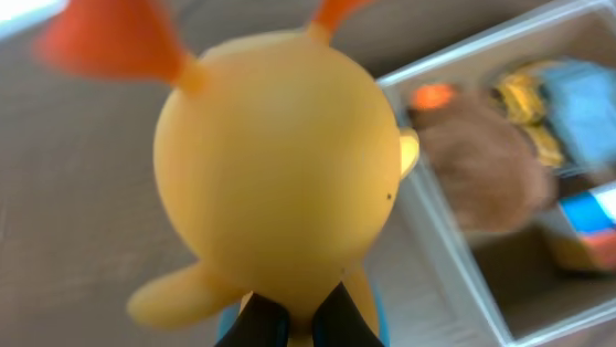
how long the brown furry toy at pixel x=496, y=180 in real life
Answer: 119 mm
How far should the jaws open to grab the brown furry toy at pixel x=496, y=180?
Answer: 68 mm
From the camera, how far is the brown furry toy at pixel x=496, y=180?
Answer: 245 mm
